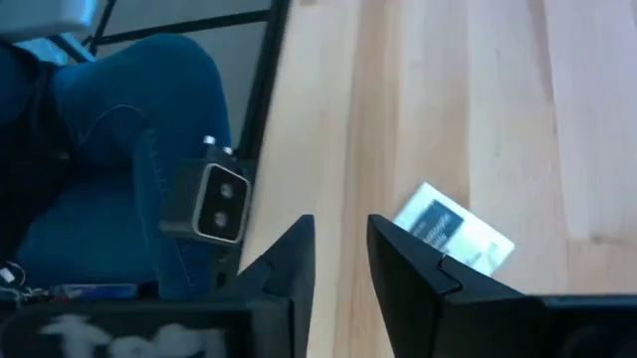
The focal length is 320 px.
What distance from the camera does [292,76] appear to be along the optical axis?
0.834ft

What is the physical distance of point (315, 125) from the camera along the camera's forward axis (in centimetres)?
23.3

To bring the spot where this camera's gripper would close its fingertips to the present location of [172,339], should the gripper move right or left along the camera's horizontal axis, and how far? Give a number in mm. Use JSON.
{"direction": "left", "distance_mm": 26}

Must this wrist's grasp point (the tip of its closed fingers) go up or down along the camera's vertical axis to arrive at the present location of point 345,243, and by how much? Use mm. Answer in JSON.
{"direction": "down", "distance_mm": 22}

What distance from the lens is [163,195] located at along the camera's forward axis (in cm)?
39.8

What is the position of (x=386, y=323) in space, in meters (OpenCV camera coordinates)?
(0.019, 0.040, 0.089)

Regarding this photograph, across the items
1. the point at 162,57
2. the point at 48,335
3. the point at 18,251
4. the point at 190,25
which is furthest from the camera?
the point at 190,25

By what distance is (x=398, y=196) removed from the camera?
0.199m

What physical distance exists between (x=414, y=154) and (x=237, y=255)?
132 mm

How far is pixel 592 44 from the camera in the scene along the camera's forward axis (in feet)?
0.632

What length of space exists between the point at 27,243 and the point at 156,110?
306 millimetres

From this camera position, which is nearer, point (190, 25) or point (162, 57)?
point (162, 57)

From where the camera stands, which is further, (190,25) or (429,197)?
(190,25)

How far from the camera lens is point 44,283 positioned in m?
0.488

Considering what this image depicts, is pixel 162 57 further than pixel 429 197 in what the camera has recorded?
Yes

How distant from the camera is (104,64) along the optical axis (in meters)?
0.455

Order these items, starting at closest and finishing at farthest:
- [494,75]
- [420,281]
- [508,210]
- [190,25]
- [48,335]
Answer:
[48,335]
[420,281]
[508,210]
[494,75]
[190,25]

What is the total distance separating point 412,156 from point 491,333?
16.5 cm

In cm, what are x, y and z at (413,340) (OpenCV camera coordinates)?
(2.1, 3.6, 7.2)

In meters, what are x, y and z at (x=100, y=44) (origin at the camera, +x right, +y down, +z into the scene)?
(-1.250, -0.764, 1.853)

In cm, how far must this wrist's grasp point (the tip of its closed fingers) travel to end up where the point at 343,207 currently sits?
9.8

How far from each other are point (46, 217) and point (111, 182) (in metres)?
0.116

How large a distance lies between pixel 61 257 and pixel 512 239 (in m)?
0.576

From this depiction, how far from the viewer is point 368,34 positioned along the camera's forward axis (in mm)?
245

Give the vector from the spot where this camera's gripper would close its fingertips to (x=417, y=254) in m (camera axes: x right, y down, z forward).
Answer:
(0.013, 0.000, -0.032)

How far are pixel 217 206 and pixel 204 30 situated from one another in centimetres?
165.9

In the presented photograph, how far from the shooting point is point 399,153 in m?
0.207
